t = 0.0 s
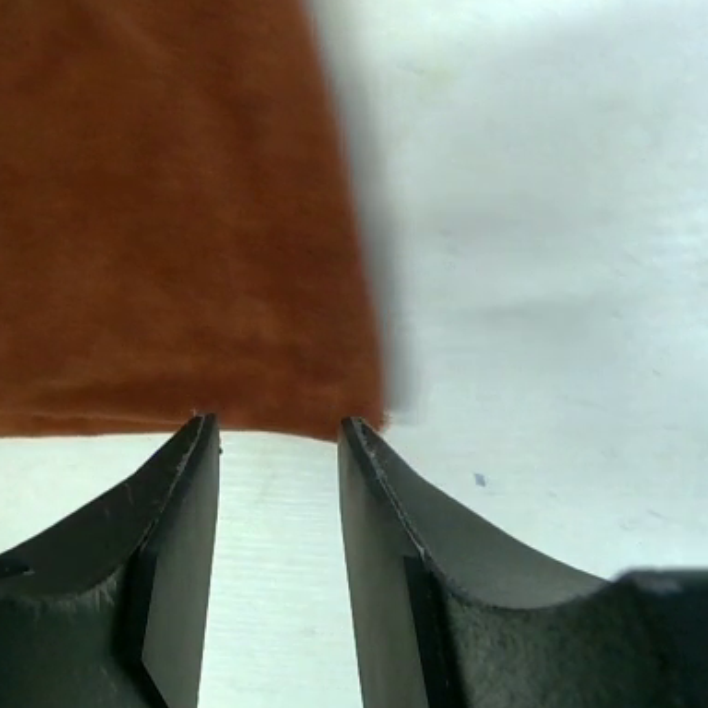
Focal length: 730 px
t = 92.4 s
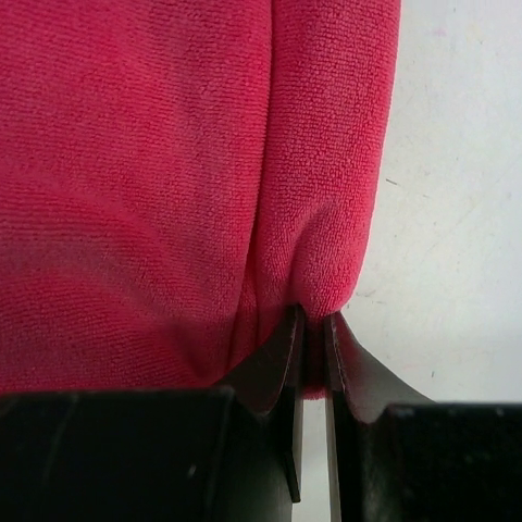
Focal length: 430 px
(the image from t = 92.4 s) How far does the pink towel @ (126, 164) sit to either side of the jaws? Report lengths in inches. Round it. left by 2 inches
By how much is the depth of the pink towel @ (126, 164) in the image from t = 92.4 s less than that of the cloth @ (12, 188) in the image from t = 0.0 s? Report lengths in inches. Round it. 5 inches
